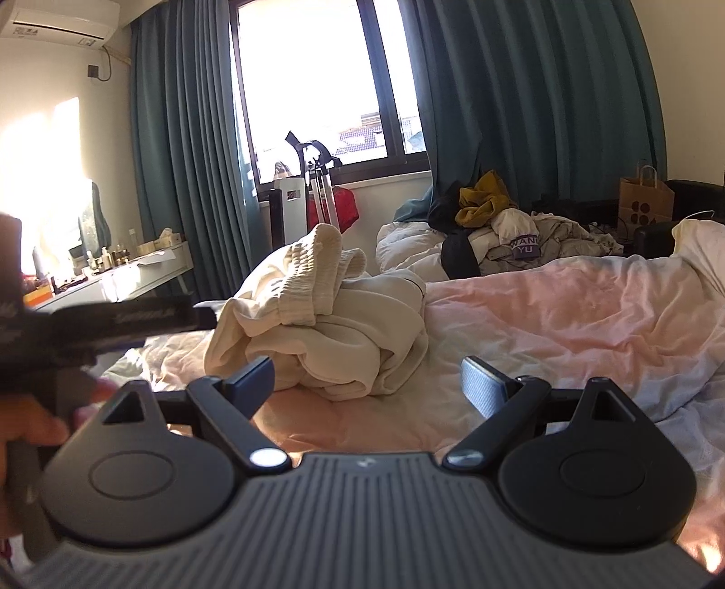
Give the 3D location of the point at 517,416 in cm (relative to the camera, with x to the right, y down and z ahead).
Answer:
(3.6, 3.2, 7.1)

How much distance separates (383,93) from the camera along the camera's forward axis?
1599 mm

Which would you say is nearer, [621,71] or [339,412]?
[339,412]

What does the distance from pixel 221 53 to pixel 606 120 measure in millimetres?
2109

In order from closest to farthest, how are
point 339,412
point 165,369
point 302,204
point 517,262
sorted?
point 339,412
point 165,369
point 517,262
point 302,204

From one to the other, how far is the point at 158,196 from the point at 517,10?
2268 millimetres

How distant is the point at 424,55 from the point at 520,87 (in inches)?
18.97

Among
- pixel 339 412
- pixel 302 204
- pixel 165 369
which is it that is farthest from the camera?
pixel 302 204

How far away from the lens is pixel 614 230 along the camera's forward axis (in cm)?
129.5

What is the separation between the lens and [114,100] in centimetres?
144.3

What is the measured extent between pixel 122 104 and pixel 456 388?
239.6 cm

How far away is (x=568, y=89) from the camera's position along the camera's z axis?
1255 mm

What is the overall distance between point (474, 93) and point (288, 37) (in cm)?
114.7

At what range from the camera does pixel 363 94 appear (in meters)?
1.65

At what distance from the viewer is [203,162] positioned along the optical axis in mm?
1652

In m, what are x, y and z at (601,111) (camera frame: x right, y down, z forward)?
(1.180, -0.867, 1.251)

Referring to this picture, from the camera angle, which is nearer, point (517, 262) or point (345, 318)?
point (345, 318)

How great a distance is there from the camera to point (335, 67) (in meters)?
1.61

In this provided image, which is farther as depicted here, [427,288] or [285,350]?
[427,288]

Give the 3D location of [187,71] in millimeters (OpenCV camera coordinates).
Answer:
(-1066, -1238, 1489)

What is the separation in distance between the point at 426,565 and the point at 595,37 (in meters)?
2.07

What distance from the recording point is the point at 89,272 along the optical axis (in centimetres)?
113.3

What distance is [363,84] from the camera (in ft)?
5.34
